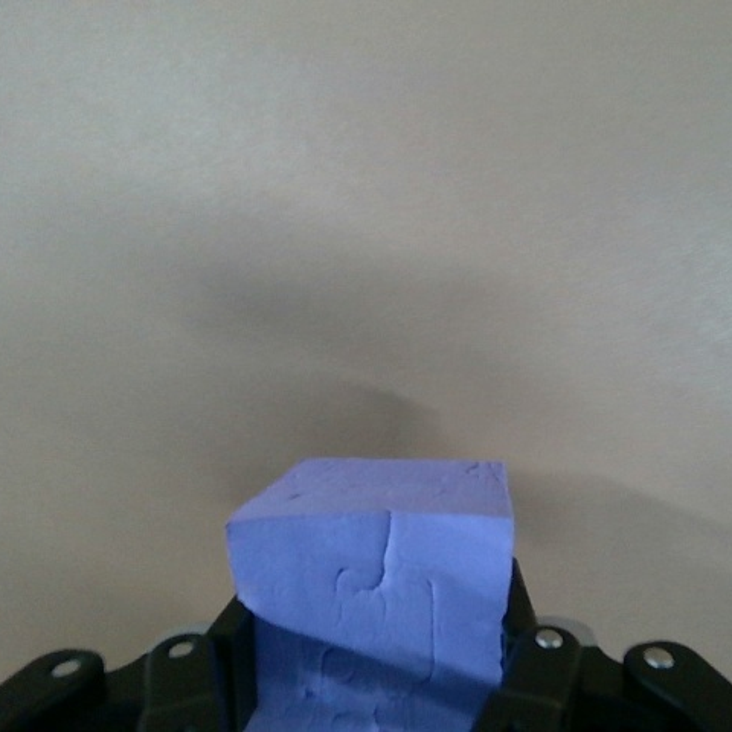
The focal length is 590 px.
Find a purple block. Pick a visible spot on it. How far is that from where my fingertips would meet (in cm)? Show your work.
Where the fingertips would meet: at (387, 583), depth: about 16.4 cm
Purple block: at (369, 563), depth: about 11.9 cm
Forward = object depth - fingertip depth = 11.9 - 16.4 = -4.5 cm
Right of the fingertips: about -0.1 cm
Down from the fingertips: about -2.0 cm
Straight-line distance = sqrt(forward^2 + right^2 + down^2) = sqrt((-4.5)^2 + (-0.1)^2 + (-2.0)^2) = 4.9 cm
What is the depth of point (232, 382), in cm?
27.0
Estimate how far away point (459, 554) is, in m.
0.118
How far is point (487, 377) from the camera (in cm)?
24.6
